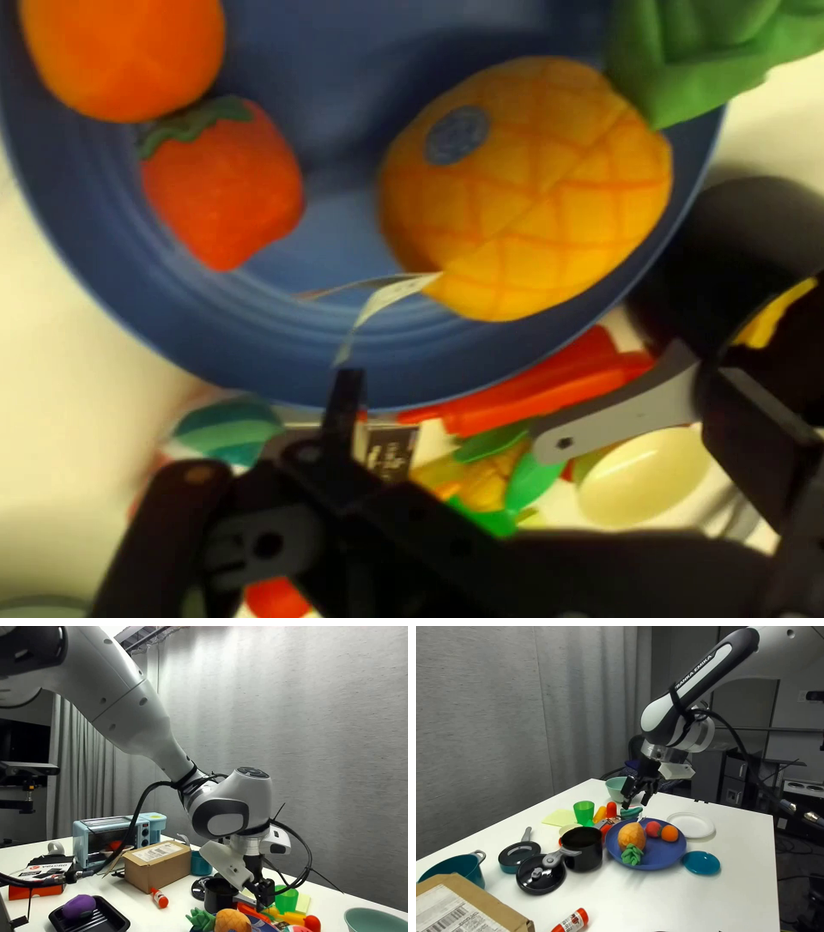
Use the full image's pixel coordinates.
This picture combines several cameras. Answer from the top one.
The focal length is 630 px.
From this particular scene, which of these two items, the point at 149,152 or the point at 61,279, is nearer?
the point at 149,152

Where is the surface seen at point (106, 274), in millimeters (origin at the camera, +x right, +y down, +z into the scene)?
(-109, -12, 226)

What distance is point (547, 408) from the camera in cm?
30.3

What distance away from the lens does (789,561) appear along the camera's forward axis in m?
0.080

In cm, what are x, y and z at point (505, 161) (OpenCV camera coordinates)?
(2.8, -4.4, 18.7)

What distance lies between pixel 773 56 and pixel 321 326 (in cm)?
19.3

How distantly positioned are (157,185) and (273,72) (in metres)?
0.059

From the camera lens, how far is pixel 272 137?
0.209 metres

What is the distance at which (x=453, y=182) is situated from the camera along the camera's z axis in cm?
19.0

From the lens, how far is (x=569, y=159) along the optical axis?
0.184m

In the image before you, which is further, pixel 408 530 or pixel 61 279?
pixel 61 279

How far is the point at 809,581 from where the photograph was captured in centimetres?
7.6

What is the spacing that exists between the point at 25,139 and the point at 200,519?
14.9cm

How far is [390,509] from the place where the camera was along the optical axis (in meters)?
0.093

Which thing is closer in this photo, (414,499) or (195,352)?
(414,499)

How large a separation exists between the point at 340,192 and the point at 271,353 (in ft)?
0.247

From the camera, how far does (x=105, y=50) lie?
165 mm
